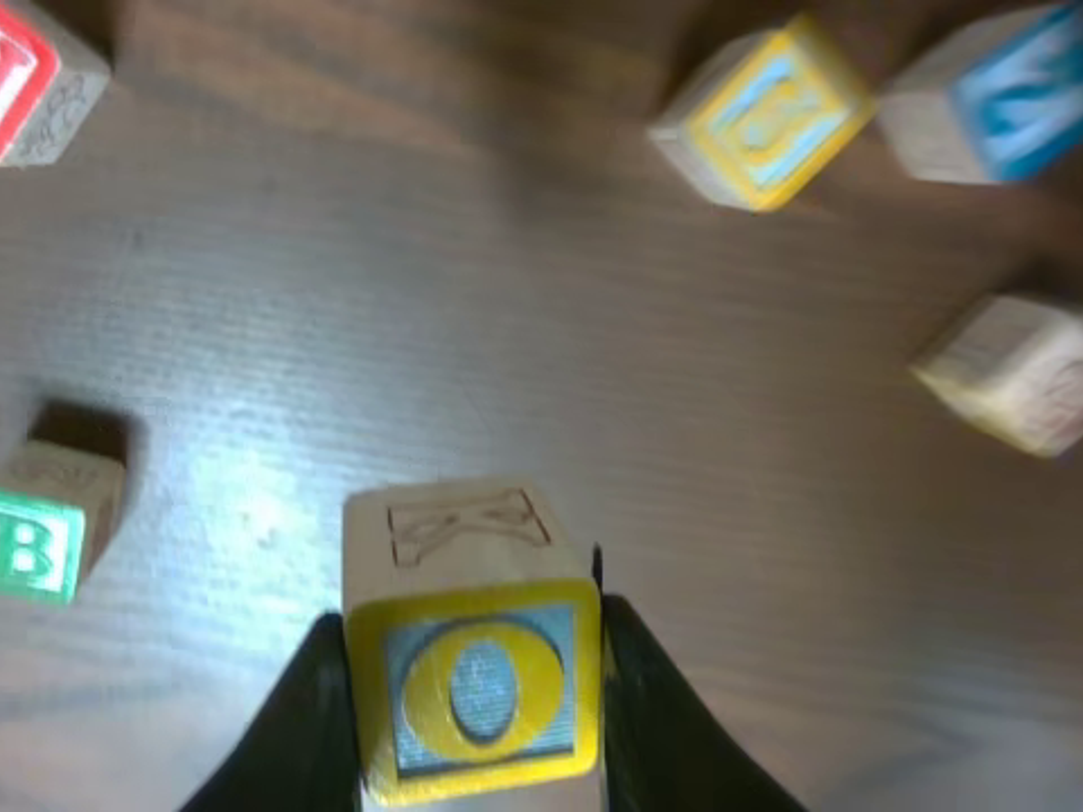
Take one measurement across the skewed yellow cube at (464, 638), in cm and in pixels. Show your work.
Actual span ≈ 2.9 cm
Edge pixels: (350, 652), (599, 622)
Span in pixels = sqrt((599 - 350)^2 + (652 - 622)^2) = 251 px
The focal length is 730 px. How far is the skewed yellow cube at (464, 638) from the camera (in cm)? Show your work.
Depth = focal length * actual span / span in pixels = 730 * 2.9 / 251 = 8.4 cm
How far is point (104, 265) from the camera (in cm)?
19.9
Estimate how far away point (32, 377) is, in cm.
20.8
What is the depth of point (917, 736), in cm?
27.4
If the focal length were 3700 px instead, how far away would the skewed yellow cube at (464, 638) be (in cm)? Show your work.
Depth = focal length * actual span / span in pixels = 3700 * 2.9 / 251 = 42.7 cm
